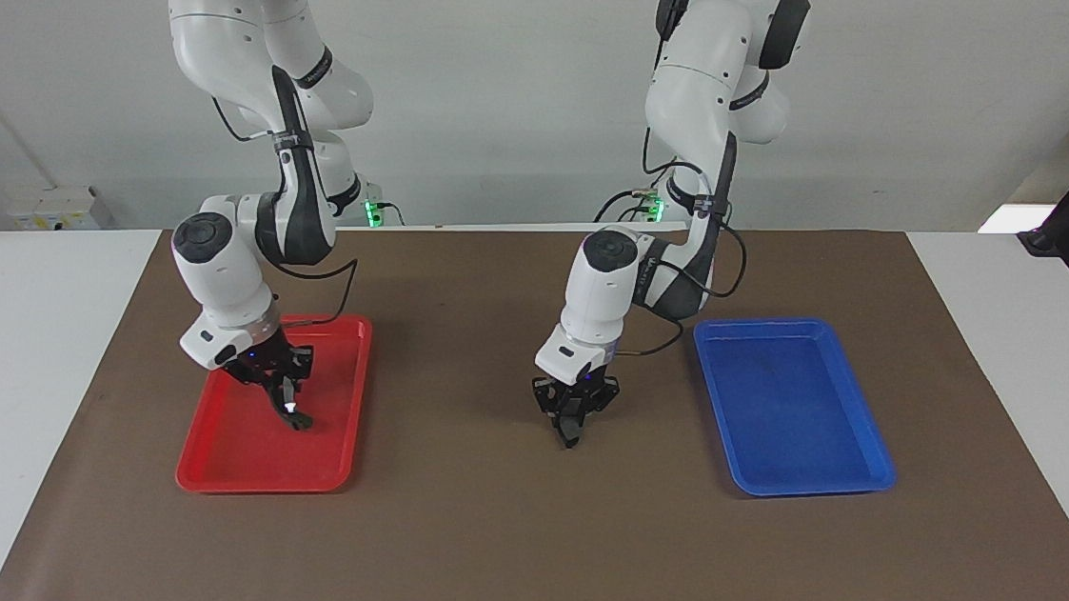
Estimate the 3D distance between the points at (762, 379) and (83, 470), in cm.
113.2
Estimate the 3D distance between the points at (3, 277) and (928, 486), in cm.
170.9
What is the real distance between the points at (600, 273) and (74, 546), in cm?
84.7
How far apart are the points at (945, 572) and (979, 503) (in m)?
0.15
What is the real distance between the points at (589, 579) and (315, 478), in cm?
44.3
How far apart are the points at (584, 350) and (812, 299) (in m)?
0.61
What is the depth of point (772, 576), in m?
0.84
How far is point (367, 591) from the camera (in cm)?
82.4
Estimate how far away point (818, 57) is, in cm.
161.8
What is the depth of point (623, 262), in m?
0.72
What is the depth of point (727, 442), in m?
0.94
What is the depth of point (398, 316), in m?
1.11
